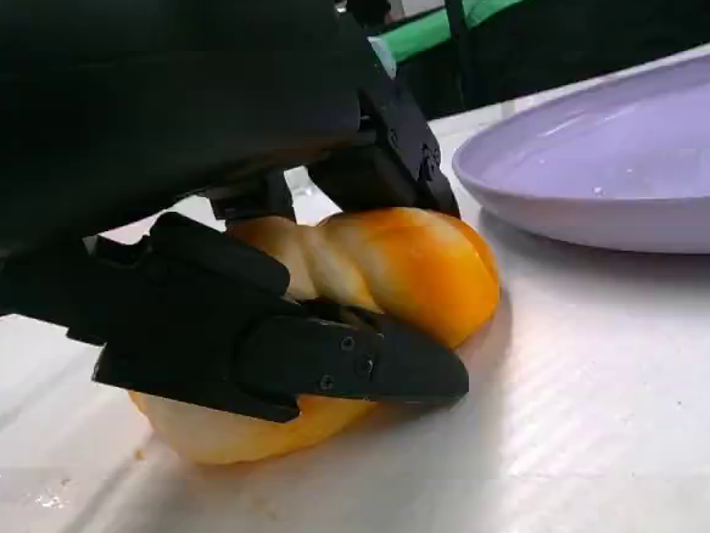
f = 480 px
measured depth of the spot at [699, 338]: 109 millimeters
the bread near [374, 271] / the spot at [526, 83] distance: 805 millimeters
